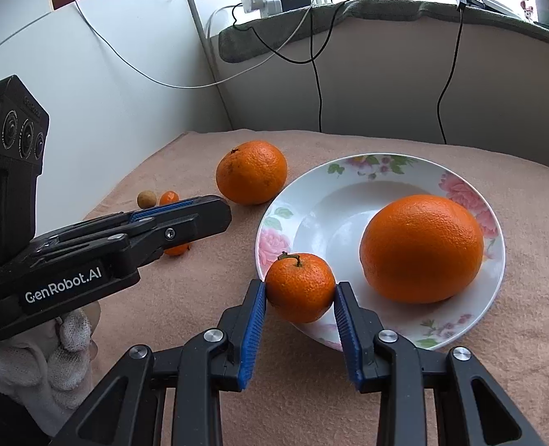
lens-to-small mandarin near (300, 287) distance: 112 mm
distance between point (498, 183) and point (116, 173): 577 mm
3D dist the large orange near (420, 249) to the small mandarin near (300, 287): 62 mm
